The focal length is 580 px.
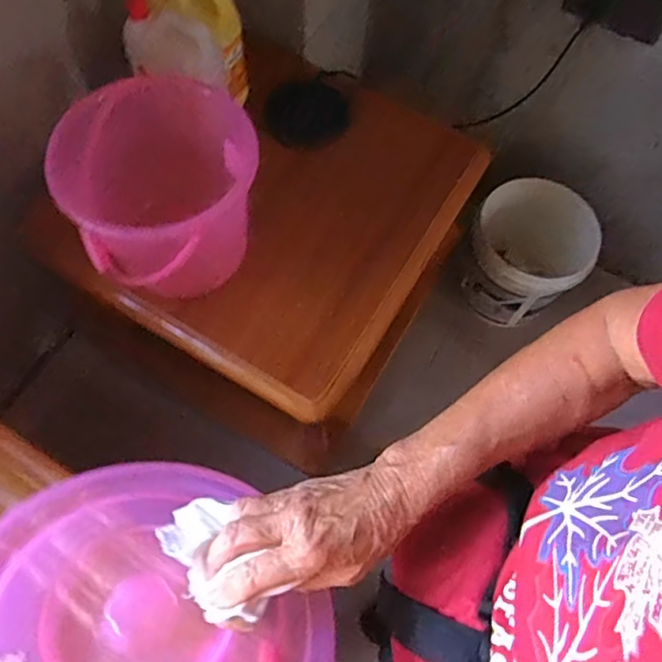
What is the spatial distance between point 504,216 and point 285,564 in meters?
1.151

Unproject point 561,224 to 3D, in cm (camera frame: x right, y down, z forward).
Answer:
(52.9, -24.4, 133.9)

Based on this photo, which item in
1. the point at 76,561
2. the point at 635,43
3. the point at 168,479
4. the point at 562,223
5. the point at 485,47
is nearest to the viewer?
the point at 76,561

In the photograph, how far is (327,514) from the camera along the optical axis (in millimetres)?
363

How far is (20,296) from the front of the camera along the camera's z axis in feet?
3.510

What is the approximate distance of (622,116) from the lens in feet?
3.888

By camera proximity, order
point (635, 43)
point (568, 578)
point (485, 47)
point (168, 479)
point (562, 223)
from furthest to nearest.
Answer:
point (562, 223) > point (485, 47) > point (635, 43) > point (168, 479) > point (568, 578)

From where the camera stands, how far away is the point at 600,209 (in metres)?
1.428

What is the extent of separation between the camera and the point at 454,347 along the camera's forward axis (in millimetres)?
1440

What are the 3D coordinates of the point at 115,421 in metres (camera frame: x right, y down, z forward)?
(-0.445, 0.187, 1.206)

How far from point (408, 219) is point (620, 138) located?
1.699ft

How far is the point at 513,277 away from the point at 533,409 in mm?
878

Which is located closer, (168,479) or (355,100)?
(168,479)

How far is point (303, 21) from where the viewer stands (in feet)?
3.368

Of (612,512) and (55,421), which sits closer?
(612,512)

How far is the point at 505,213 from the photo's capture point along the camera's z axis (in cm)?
133.8

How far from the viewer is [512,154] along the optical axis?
4.348 ft

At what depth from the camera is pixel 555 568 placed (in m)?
0.286

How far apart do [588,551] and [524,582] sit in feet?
0.159

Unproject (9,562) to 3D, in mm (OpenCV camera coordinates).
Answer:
(-213, 153, 386)

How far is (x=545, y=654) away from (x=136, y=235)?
57.9cm

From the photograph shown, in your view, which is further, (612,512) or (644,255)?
(644,255)

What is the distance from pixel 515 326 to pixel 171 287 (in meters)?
0.850
